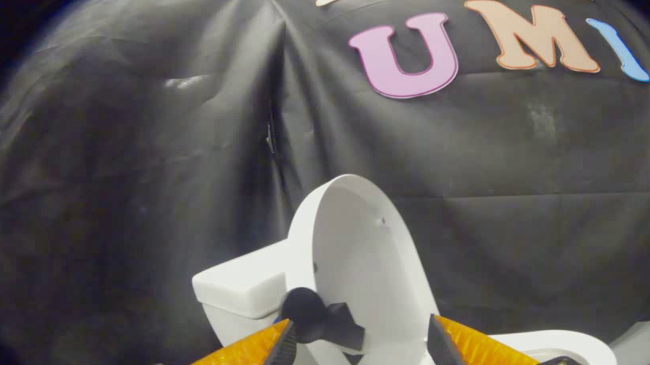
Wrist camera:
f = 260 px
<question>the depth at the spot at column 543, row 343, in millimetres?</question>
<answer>About 214 mm</answer>
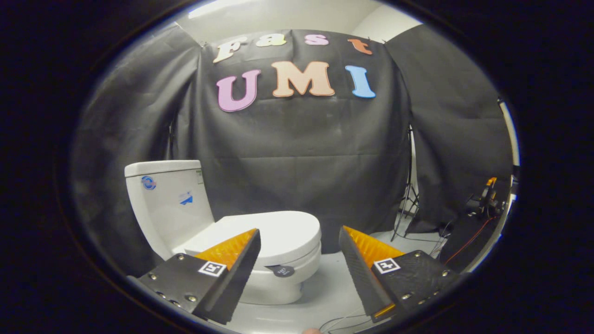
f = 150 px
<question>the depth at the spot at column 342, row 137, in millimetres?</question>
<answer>About 743 mm</answer>
